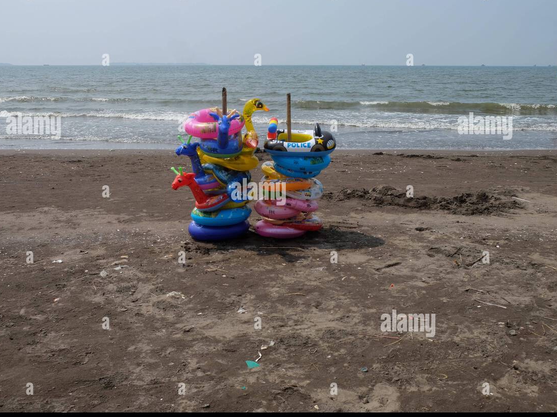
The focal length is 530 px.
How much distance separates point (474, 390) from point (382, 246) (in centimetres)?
335

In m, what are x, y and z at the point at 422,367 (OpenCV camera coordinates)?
(1.27, 1.40, 4.69)

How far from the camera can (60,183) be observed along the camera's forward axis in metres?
11.3

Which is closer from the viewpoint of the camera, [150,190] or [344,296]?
[344,296]

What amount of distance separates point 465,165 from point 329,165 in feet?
10.9

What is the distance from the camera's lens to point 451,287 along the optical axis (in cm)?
626

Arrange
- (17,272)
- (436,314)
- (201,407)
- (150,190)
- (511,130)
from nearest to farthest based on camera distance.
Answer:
(201,407)
(436,314)
(17,272)
(150,190)
(511,130)

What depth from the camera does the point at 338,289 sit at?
6234mm

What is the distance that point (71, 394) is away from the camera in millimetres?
4243

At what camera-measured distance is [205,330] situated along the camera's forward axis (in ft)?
17.5

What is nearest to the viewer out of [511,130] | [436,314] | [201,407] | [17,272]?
[201,407]

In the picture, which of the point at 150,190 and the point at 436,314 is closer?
the point at 436,314

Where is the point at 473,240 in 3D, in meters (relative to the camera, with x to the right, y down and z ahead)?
(2.83, 0.46, 7.80)

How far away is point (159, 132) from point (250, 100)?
1313cm

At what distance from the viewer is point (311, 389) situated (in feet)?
14.2

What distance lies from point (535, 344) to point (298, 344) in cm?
223

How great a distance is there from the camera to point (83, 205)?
9.71 meters

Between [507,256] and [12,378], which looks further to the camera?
[507,256]

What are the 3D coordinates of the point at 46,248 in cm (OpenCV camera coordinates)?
(-334, 58, 749)

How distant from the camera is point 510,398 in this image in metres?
4.26

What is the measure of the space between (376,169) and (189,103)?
21495 millimetres

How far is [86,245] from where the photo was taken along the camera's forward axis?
7619mm

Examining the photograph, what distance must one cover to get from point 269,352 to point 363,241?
328 centimetres
